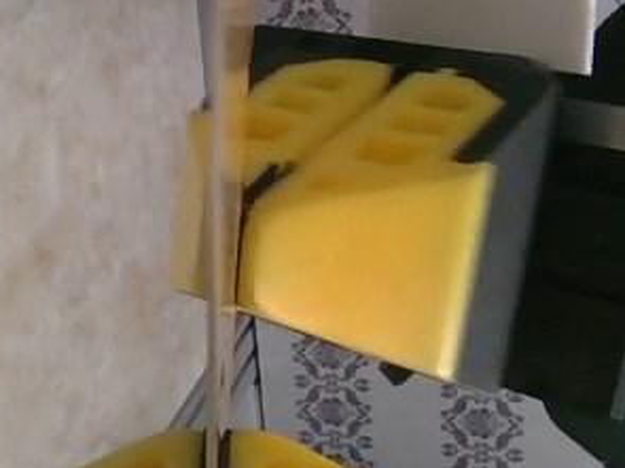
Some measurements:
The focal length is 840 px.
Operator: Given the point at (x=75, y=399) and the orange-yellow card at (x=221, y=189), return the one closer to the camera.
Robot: the orange-yellow card at (x=221, y=189)
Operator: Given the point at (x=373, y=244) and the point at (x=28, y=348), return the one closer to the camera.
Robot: the point at (x=373, y=244)
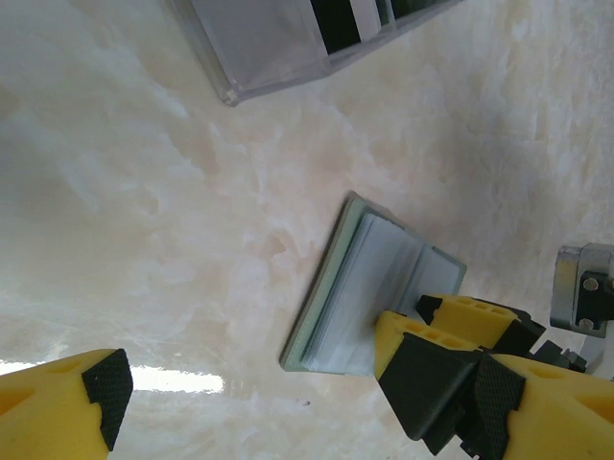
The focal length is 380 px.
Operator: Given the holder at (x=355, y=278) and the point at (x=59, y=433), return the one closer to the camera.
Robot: the point at (x=59, y=433)
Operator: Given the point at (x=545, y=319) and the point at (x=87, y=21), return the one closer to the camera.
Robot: the point at (x=87, y=21)
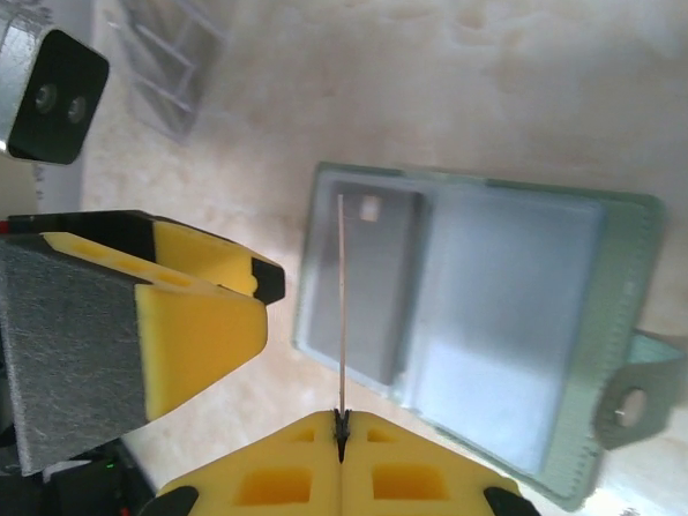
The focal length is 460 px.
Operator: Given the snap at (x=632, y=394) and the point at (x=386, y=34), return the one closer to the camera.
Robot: the snap at (x=632, y=394)
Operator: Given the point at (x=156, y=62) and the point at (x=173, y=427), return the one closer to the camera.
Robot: the point at (x=156, y=62)
